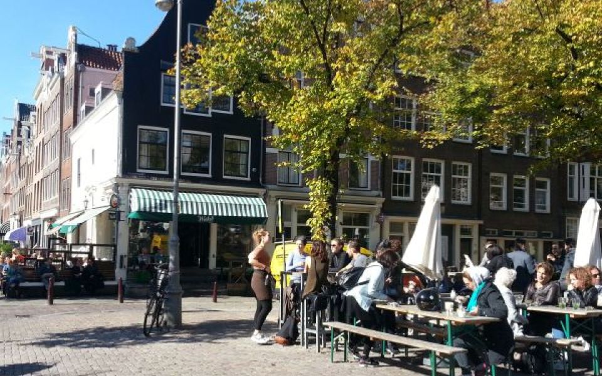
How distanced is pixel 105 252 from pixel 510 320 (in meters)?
21.6

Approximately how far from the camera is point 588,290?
1014cm

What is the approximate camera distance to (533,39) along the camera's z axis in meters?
17.4

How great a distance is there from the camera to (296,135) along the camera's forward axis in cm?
1546

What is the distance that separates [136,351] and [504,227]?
27086 millimetres

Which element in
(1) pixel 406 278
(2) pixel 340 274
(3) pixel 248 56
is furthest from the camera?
(3) pixel 248 56

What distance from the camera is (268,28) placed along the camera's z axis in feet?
53.5

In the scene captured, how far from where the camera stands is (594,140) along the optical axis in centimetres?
1752

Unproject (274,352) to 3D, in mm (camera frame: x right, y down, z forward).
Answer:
(-430, 2653, 10727)

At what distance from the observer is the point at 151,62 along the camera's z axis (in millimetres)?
26688

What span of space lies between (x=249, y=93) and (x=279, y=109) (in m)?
1.26

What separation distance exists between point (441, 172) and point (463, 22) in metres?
14.7

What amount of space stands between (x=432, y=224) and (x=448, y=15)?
5.75 metres

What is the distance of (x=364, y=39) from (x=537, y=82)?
17.0 feet

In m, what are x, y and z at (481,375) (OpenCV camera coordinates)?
(2.22, 2.31, 8.17)

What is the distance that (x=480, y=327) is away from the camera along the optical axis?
28.3 ft

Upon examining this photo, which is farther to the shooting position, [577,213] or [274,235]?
[577,213]

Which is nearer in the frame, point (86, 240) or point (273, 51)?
point (273, 51)

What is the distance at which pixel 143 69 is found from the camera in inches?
1043

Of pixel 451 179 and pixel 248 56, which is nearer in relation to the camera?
pixel 248 56

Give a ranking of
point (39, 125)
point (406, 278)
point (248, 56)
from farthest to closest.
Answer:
point (39, 125) > point (248, 56) > point (406, 278)

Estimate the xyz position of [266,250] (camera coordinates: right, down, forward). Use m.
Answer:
(-0.61, 1.11, 11.81)

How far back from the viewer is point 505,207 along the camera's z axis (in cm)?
3441
